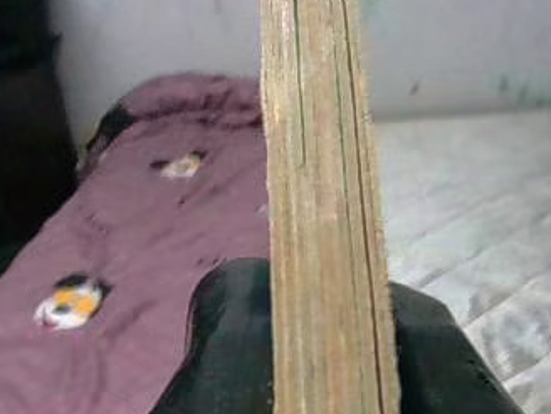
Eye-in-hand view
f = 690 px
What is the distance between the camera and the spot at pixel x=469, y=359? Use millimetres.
roughly 74 mm
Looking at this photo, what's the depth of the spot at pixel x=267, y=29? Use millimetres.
roughly 90 mm
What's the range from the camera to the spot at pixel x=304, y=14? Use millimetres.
roughly 88 mm
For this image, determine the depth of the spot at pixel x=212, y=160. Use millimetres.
roughly 1302 mm
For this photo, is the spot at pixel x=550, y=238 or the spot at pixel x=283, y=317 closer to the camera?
the spot at pixel x=283, y=317
